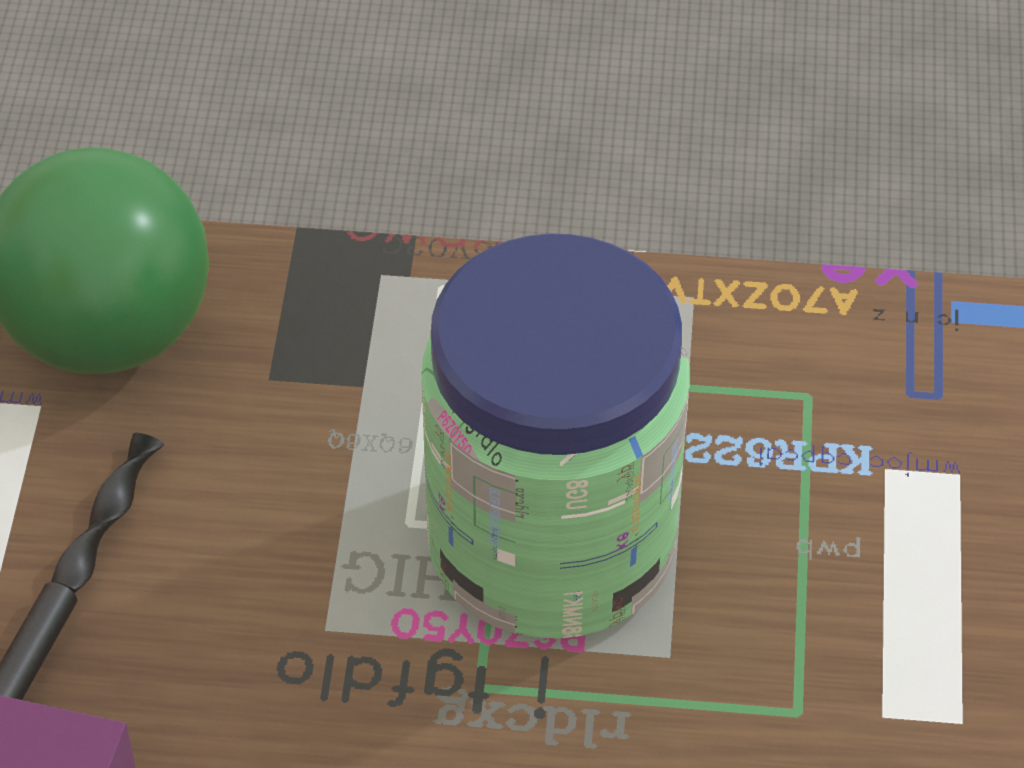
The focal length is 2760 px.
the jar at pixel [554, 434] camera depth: 0.7 m.
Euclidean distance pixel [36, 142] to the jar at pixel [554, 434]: 1.5 m.
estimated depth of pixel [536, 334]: 0.7 m.
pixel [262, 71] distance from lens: 2.2 m.
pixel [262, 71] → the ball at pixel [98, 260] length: 1.5 m.
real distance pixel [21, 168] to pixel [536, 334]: 1.5 m.
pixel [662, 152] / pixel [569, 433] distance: 1.5 m.
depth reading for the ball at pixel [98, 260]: 0.8 m.
